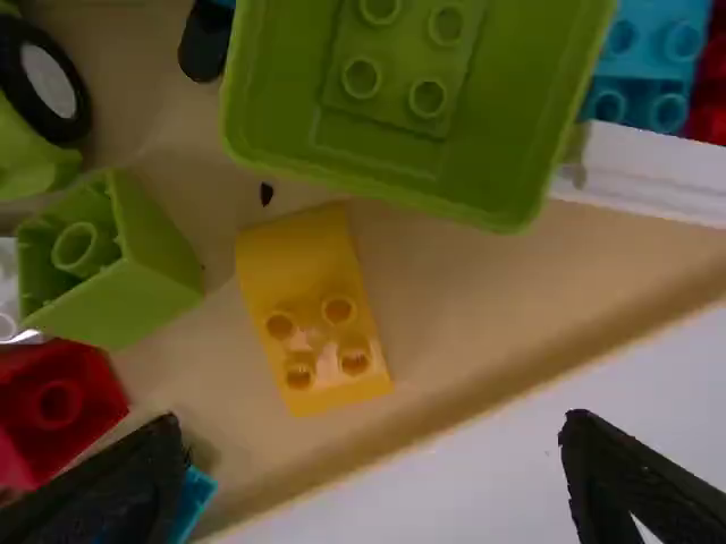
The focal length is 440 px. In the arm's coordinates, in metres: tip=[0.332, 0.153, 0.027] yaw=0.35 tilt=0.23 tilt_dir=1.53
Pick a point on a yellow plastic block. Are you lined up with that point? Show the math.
Yellow plastic block: at (317, 312)
Spot straight below the gripper: (364, 367)
Error right in the image ~ -0.013 m
Error up in the image ~ 0.017 m
Image right, in the arm's axes = (cos(yaw), sin(yaw)) = (cos(0.35), sin(0.35)) = (0.939, 0.343)
Image up, in the arm's axes = (-sin(yaw), cos(yaw)) = (-0.343, 0.939)
Move = error right * image right + error up * image up = -0.013 * (0.939, 0.343) + 0.017 * (-0.343, 0.939) = (-0.018, 0.012) m
New position = tip + move = (0.332, 0.153) + (-0.018, 0.012) = (0.314, 0.165) m
Distance to move = sqrt((-0.018)**2 + 0.012**2) = 0.022 m
Lined up (within 0.02 m)? 0.022 >= 0.02, so no
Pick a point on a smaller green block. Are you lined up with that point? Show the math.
Smaller green block: at (131, 255)
Spot straight below the gripper: (364, 367)
Error right in the image ~ -0.055 m
Error up in the image ~ 0.037 m
Image right, in the arm's axes = (cos(yaw), sin(yaw)) = (cos(0.35), sin(0.35)) = (0.939, 0.343)
Image up, in the arm's axes = (-sin(yaw), cos(yaw)) = (-0.343, 0.939)
Move = error right * image right + error up * image up = -0.055 * (0.939, 0.343) + 0.037 * (-0.343, 0.939) = (-0.064, 0.016) m
New position = tip + move = (0.332, 0.153) + (-0.064, 0.016) = (0.268, 0.169) m
Distance to move = sqrt((-0.064)**2 + 0.016**2) = 0.066 m
Lined up (within 0.02 m)? 0.066 >= 0.02, so no
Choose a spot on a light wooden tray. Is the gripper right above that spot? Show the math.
Light wooden tray: at (489, 307)
Spot straight below the gripper: (364, 367)
Error right in the image ~ 0.043 m
Error up in the image ~ 0.011 m
Image right, in the arm's axes = (cos(yaw), sin(yaw)) = (cos(0.35), sin(0.35)) = (0.939, 0.343)
Image up, in the arm's axes = (-sin(yaw), cos(yaw)) = (-0.343, 0.939)
Move = error right * image right + error up * image up = 0.043 * (0.939, 0.343) + 0.011 * (-0.343, 0.939) = (0.037, 0.025) m
New position = tip + move = (0.332, 0.153) + (0.037, 0.025) = (0.369, 0.178) m
Distance to move = sqrt(0.037**2 + 0.025**2) = 0.045 m
Lined up (within 0.02 m)? 0.045 >= 0.02, so no
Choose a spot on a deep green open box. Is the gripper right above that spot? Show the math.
Deep green open box: at (420, 102)
Spot straight below the gripper: (364, 367)
Error right in the image ~ 0.013 m
Error up in the image ~ 0.071 m
Image right, in the arm's axes = (cos(yaw), sin(yaw)) = (cos(0.35), sin(0.35)) = (0.939, 0.343)
Image up, in the arm's axes = (-sin(yaw), cos(yaw)) = (-0.343, 0.939)
Move = error right * image right + error up * image up = 0.013 * (0.939, 0.343) + 0.071 * (-0.343, 0.939) = (-0.012, 0.071) m
New position = tip + move = (0.332, 0.153) + (-0.012, 0.071) = (0.320, 0.224) m
Distance to move = sqrt((-0.012)**2 + 0.071**2) = 0.072 m
Lined up (within 0.02 m)? 0.072 >= 0.02, so no
